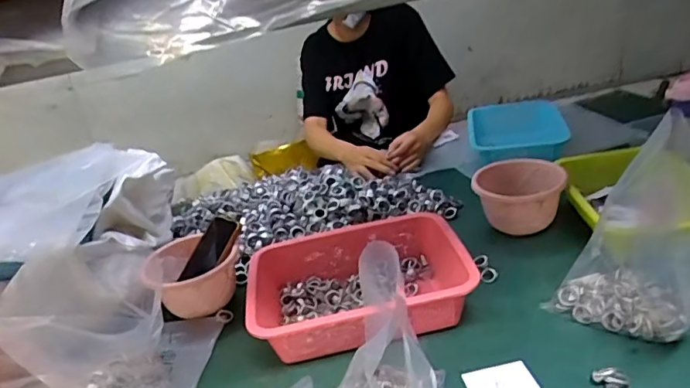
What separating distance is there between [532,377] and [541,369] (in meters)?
0.014

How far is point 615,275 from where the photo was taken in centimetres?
71.0

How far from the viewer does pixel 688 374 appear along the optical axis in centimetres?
58.4

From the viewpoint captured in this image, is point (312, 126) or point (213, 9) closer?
point (213, 9)

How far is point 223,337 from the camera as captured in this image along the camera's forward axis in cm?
80.0

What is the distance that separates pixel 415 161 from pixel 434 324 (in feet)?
1.799

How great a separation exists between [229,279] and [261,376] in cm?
18.4

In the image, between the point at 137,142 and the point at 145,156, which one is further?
the point at 137,142

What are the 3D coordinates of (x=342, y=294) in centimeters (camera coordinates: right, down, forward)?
(-0.4, 15.3, 80.6)

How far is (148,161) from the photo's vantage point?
98.7 centimetres

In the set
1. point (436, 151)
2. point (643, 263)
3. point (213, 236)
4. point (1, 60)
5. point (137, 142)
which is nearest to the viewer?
point (1, 60)

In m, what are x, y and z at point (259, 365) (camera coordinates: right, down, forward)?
(-0.115, 0.232, 0.718)

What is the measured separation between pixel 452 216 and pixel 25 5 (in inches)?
29.46

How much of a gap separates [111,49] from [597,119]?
1124 mm

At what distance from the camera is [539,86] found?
2.440m

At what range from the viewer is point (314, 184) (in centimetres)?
100.9

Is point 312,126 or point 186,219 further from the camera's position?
point 312,126

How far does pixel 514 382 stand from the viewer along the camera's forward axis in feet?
2.004

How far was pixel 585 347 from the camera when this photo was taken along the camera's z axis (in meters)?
0.641

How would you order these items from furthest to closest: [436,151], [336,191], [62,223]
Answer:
[436,151] → [336,191] → [62,223]

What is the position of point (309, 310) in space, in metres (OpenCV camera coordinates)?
(-0.052, 0.173, 0.789)

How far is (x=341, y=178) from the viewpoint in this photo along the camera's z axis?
99.4cm

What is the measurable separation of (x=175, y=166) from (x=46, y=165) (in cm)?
135.1
